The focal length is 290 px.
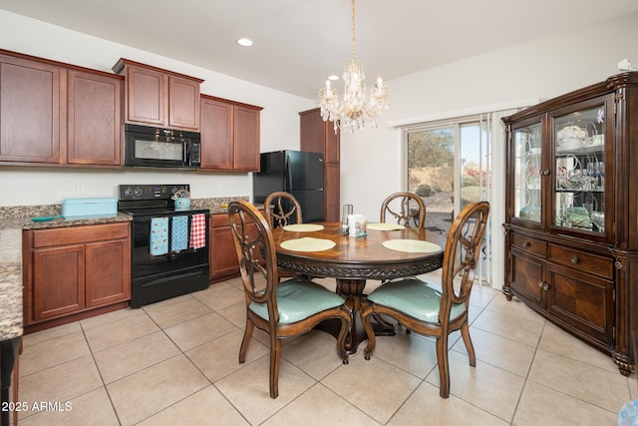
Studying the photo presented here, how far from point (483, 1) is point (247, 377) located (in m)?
3.27

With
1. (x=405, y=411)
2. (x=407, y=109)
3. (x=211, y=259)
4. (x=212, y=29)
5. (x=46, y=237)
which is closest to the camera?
(x=405, y=411)

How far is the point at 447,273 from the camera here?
5.05 feet

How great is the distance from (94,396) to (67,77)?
2.54m

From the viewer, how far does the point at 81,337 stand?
7.30 ft

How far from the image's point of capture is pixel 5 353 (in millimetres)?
666

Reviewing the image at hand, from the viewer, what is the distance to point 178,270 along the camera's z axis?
300 cm

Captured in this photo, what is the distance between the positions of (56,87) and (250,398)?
292cm

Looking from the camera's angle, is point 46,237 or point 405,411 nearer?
point 405,411

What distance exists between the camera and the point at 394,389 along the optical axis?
166cm

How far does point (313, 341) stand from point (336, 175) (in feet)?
9.61

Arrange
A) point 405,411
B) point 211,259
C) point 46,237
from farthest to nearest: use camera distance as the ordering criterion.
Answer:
point 211,259 > point 46,237 > point 405,411

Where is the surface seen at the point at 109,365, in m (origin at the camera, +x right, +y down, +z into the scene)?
(-1.35, 0.98, 1.88)

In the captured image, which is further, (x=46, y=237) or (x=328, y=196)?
(x=328, y=196)

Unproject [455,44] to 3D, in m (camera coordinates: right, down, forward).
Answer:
(1.44, -1.78, 3.07)

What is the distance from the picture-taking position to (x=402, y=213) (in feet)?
10.0

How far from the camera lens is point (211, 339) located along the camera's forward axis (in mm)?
2191

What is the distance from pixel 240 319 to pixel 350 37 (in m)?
2.89

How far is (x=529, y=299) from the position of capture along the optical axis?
263 cm

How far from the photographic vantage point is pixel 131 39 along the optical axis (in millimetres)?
2961

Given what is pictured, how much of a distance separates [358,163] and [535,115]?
2391mm

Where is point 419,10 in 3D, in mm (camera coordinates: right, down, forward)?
(850, -1717, 2471)
